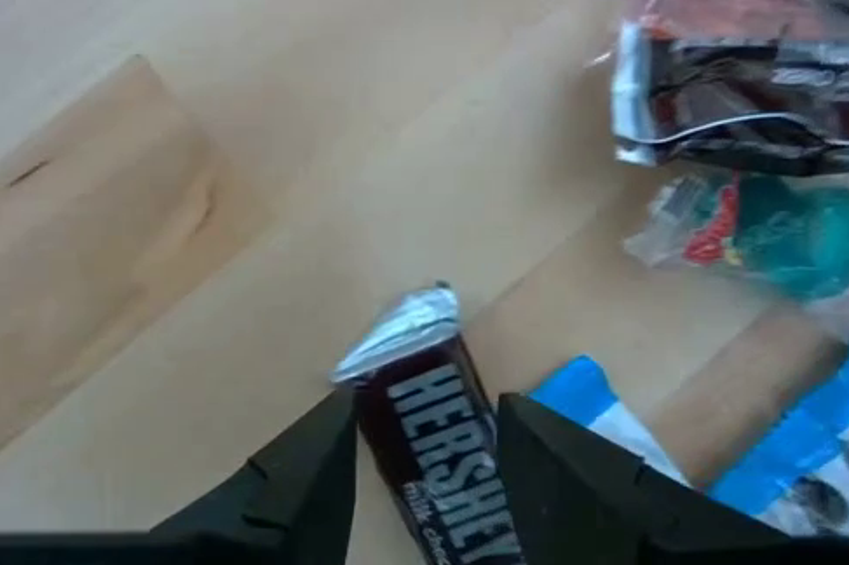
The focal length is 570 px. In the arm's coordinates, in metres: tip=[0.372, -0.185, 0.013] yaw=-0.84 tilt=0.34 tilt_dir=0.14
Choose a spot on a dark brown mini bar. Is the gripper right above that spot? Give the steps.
Dark brown mini bar: at (429, 456)
Spot straight below the gripper: (425, 411)
Offset right in the picture ≈ 0.001 m
Offset up in the picture ≈ -0.009 m
Picture right, in the arm's axes = (cos(yaw), sin(yaw)) = (cos(-0.84), sin(-0.84)) = (0.667, -0.745)
Picture up, in the arm's axes = (-sin(yaw), cos(yaw)) = (0.745, 0.667)
Move = offset right * picture right + offset up * picture up = 0.001 * (0.667, -0.745) + (-0.009) * (0.745, 0.667) = (-0.006, -0.007) m
Target = tip + move = (0.372, -0.185) + (-0.006, -0.007) = (0.366, -0.192) m
Distance to move = sqrt((-0.006)^2 + (-0.007)^2) = 0.009 m
Lined up (within 0.02 m)? 0.009 < 0.02, so yes
